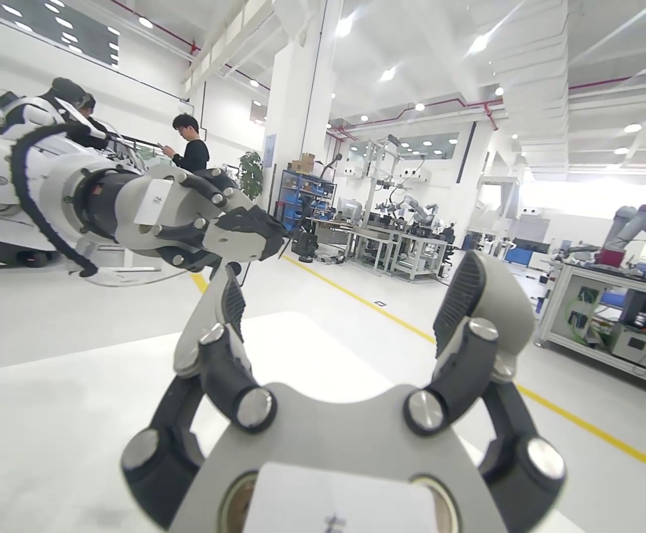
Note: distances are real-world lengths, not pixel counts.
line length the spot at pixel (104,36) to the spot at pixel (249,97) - 2.85 m
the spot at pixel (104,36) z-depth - 4.58 m
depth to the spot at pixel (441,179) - 6.20 m
